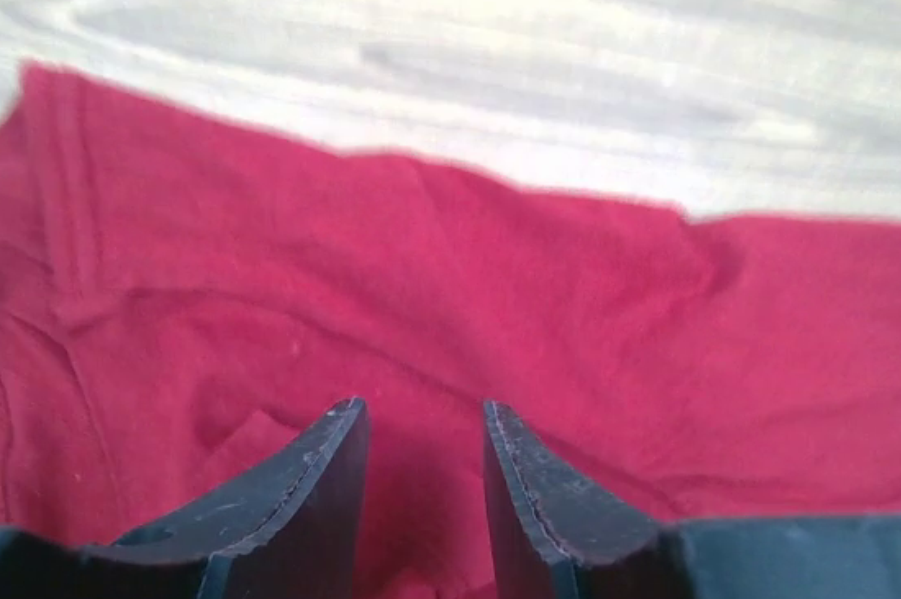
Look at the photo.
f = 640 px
the red t-shirt located at (x=161, y=285) sideways correction: 3.3 in left
remaining stroke from the gripper tips to the red t-shirt located at (x=161, y=285): 2.2 in
